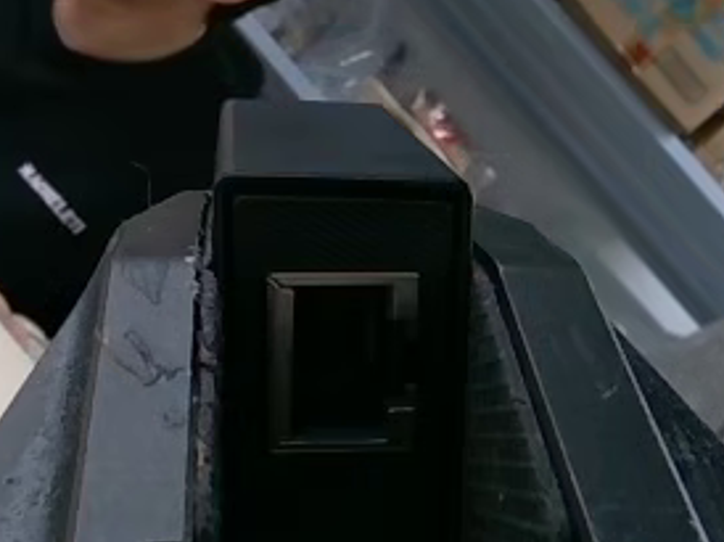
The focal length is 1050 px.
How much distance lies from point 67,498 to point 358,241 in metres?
0.029

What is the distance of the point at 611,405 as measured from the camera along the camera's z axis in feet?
0.231

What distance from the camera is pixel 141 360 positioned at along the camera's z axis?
0.068 metres

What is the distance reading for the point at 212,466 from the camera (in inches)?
2.52

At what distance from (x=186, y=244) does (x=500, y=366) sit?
0.025 meters

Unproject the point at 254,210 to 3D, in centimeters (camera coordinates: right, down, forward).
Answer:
(-0.8, -0.5, 7.8)

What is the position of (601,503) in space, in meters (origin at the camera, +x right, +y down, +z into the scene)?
(0.014, 0.013, 0.065)

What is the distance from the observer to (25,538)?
61 millimetres

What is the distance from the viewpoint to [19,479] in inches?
2.51

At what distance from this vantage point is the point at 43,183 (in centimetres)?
83.9

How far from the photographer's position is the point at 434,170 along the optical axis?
8.2cm

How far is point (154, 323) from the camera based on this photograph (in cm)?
7.1

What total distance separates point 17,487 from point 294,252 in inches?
1.06

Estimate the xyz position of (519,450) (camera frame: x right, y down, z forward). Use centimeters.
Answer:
(1.0, 1.1, 7.0)

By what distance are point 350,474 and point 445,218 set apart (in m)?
0.021

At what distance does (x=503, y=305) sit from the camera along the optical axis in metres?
0.078
